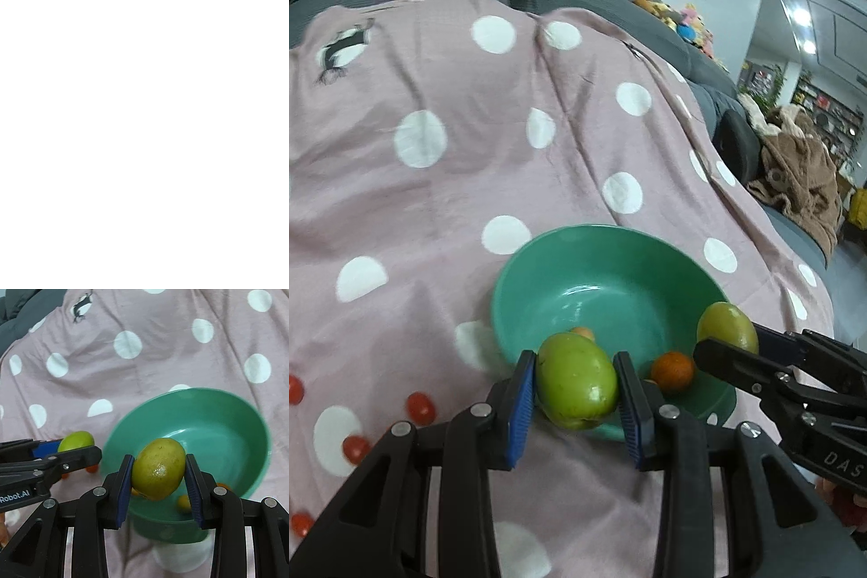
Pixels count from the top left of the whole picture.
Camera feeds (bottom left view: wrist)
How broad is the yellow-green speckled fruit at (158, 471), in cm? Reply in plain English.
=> Around 3.2 cm, I'd say.
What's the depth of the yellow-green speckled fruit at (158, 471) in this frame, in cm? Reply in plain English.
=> I'd say 9.6 cm.
